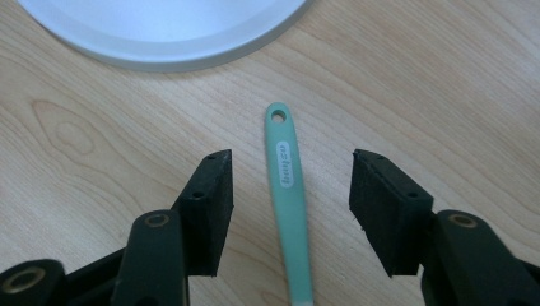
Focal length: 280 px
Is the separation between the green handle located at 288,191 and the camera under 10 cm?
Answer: no
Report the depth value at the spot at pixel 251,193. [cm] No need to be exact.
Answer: 15
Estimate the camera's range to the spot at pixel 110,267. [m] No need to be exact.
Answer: 0.06
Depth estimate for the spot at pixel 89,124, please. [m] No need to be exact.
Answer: 0.16
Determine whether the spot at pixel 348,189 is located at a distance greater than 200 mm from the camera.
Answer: no
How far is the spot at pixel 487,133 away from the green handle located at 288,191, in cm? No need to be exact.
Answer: 12
